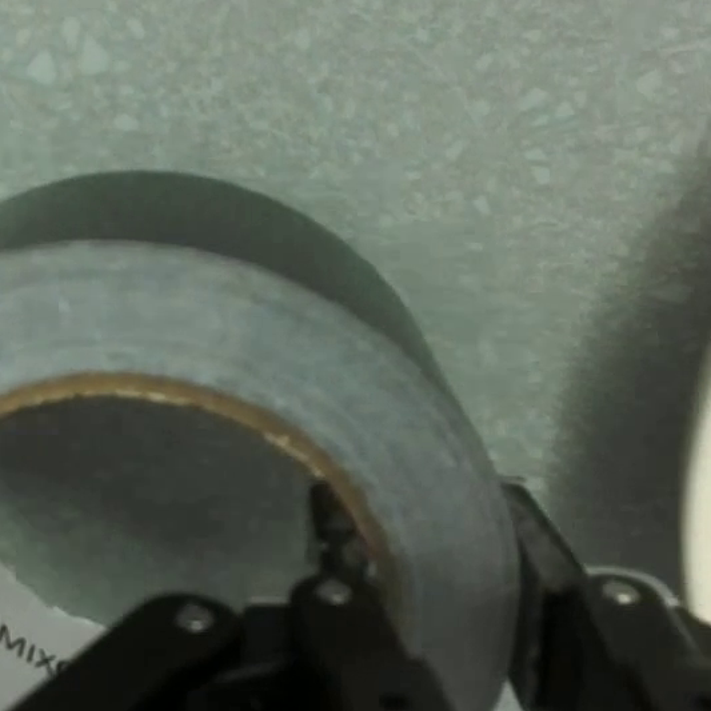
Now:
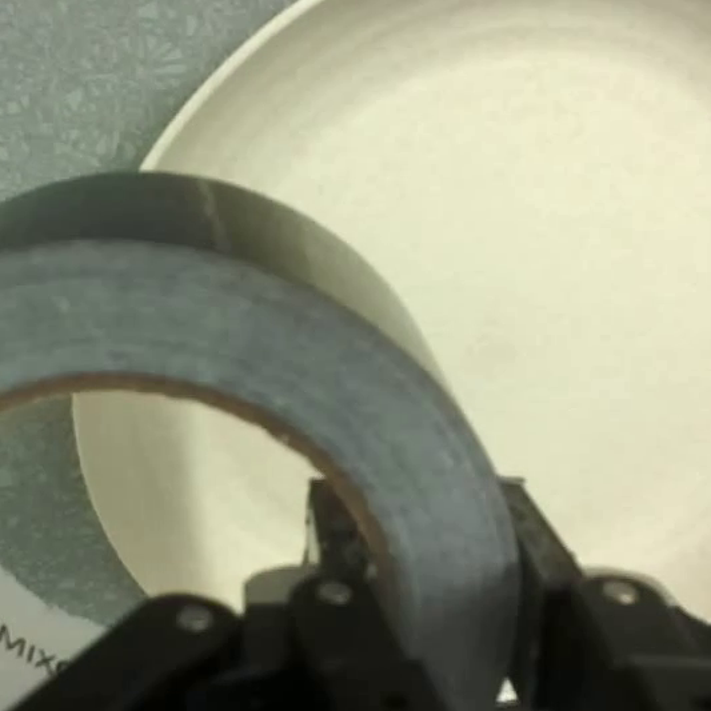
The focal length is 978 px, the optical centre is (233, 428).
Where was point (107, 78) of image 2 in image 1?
[703, 55]
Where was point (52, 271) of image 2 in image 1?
moved
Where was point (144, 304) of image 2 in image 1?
moved
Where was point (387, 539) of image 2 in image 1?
moved
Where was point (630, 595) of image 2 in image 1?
on the gripper
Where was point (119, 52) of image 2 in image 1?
out of view
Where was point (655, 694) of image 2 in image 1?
on the gripper
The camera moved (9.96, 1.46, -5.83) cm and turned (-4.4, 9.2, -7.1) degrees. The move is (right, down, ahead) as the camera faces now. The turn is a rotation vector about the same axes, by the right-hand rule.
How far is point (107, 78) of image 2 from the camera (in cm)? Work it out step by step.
In image 1: (703, 55)
Lens distortion: small
Without the rotation = (703, 55) rotated by (4.4, -9.2, 7.1) degrees = (577, 44)
Parallax in x = 577 - 107 = 470 px
Pixels from centre = 577 - 233 = 344 px
Depth = (focal length · move right - pixels from centre · move ahead) / parallax = (978 · 9.96 - 344 · (-5.83)) / 470 = (9740.88 - (-2005.52)) / 470 = 11746.4 / 470 = 25.0 cm
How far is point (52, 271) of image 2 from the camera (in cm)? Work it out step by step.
In image 1: it moved, so can't triangulate
Depth ≈ 12.0 cm
